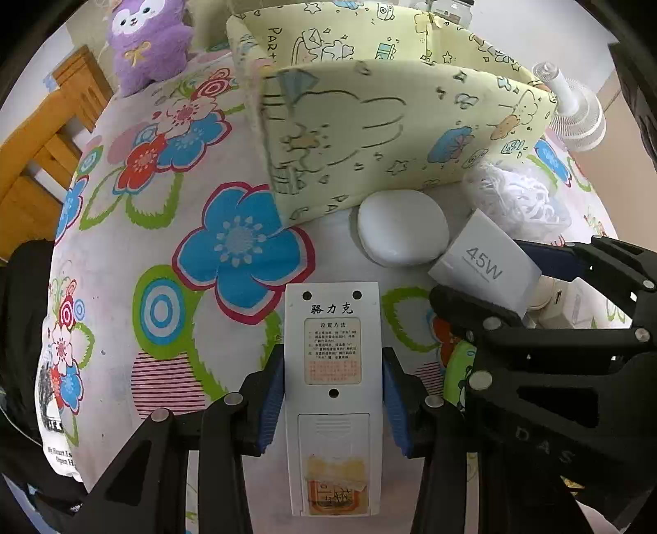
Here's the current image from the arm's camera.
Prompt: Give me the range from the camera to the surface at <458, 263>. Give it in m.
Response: About 0.111 m.

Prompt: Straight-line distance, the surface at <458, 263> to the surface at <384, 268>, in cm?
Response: About 4.4 cm.

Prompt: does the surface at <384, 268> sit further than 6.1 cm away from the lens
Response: Yes.

